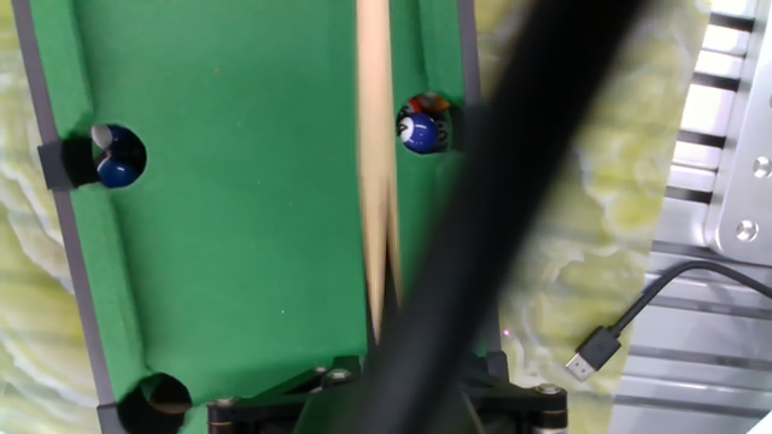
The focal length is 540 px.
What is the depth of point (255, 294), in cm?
32.1
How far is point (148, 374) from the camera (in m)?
0.318
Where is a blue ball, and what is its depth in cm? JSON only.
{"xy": [416, 128], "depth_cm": 31.5}
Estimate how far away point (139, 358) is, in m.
0.308
